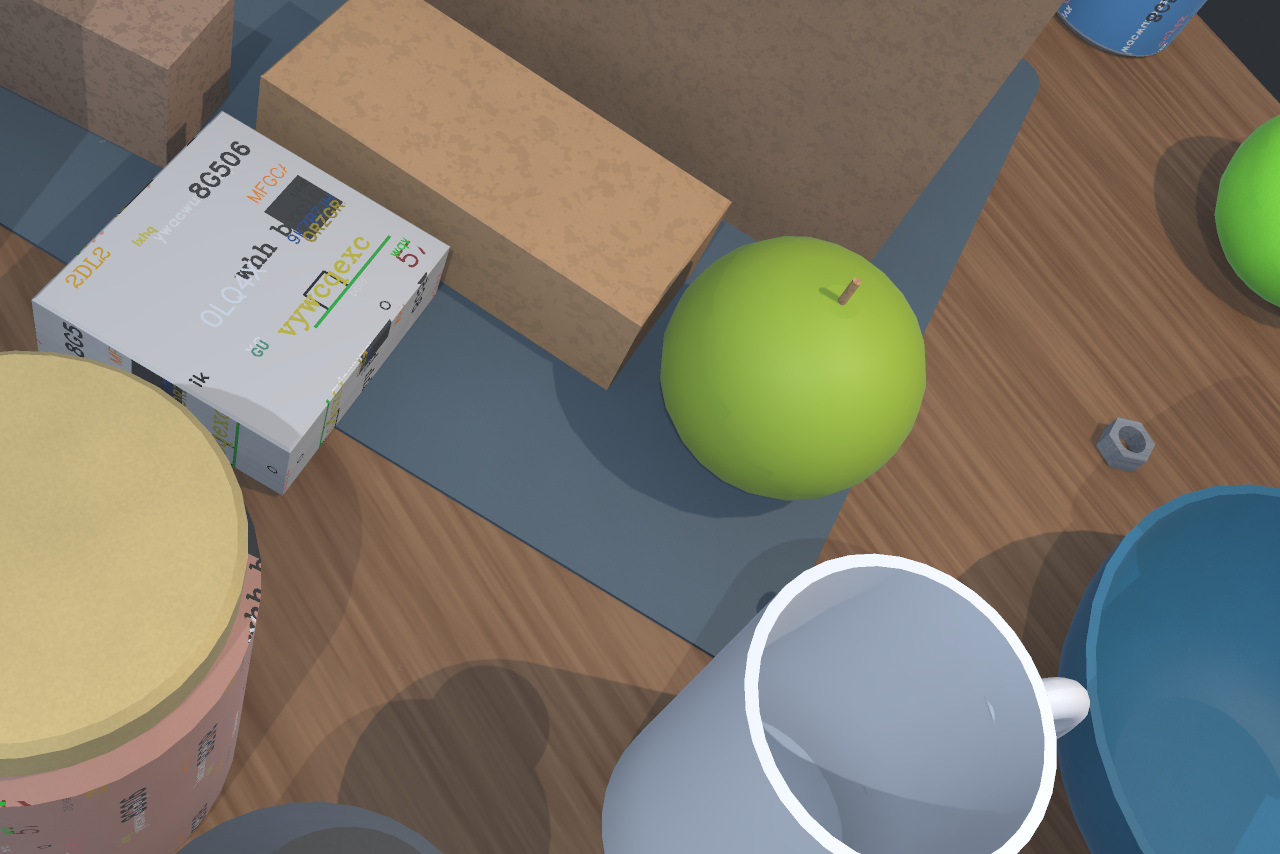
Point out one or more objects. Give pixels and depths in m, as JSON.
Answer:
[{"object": "nut", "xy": [1133, 440], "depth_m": 0.494}]

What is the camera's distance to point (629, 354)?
435 millimetres

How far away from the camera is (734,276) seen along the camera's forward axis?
0.396 metres

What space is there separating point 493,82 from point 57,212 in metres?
0.137

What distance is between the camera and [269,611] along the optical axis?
0.375m

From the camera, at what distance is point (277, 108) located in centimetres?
41.9

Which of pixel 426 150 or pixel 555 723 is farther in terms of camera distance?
pixel 426 150

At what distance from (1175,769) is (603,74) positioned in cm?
29.0

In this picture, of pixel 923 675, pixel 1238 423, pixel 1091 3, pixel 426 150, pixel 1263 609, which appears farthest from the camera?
pixel 1091 3

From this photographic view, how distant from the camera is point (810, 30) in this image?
41.5 centimetres

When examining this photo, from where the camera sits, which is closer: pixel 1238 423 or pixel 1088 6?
pixel 1238 423

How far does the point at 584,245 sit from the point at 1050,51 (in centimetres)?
28.2

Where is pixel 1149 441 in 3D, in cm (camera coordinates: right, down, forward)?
(18.0, 0.5, 48.9)

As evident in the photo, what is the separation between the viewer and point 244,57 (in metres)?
0.462

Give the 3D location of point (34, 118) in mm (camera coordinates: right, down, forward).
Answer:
(-186, -95, 427)

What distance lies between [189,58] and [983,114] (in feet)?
1.019

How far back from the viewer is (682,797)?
12.43 inches

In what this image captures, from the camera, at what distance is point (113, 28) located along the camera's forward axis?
15.51 inches
